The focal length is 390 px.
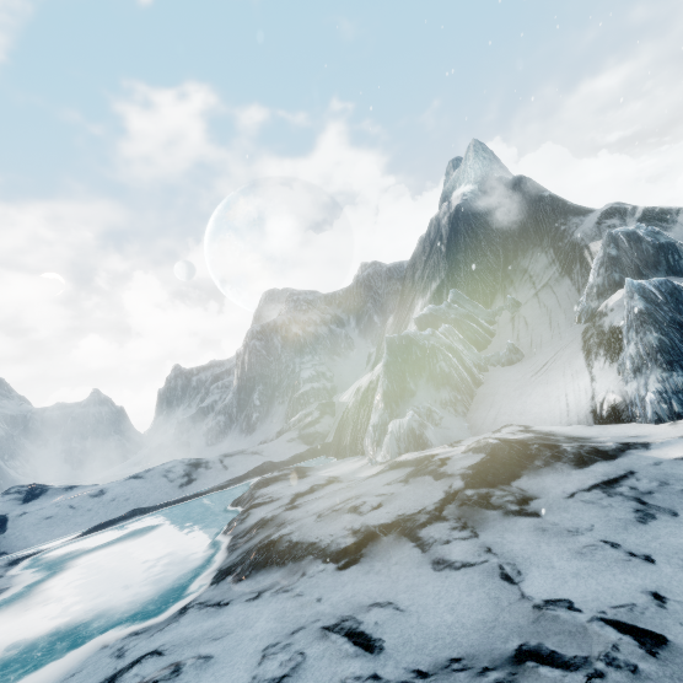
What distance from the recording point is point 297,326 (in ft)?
251

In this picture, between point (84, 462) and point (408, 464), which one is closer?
point (408, 464)

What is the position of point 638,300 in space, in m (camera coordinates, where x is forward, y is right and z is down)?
(18.28, 13.98, -1.97)

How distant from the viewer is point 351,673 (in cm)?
529

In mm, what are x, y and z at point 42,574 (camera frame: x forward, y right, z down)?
(18884, -13794, 10692)

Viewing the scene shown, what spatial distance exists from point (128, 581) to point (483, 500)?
43.6 feet

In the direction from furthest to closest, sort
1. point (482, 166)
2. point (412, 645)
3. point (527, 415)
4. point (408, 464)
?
point (482, 166)
point (527, 415)
point (408, 464)
point (412, 645)

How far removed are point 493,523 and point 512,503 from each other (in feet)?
3.02

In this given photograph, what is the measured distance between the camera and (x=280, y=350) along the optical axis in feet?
233

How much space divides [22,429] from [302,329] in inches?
2388

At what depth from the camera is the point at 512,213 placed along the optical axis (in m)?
43.3

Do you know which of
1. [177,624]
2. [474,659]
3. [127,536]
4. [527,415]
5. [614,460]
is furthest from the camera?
[127,536]

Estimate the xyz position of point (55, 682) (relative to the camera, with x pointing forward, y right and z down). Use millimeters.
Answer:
(8268, -5689, 6773)

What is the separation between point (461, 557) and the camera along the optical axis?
7825 mm

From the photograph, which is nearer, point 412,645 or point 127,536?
point 412,645

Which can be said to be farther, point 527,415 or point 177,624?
point 527,415

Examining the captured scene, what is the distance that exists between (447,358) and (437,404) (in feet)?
12.2

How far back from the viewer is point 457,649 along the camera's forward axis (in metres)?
5.29

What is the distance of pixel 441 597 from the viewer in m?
6.79

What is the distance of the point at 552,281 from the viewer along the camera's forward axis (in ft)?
109

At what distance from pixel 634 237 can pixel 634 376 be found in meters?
13.5

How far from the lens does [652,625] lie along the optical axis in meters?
4.80

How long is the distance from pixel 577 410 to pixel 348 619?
50.8 feet
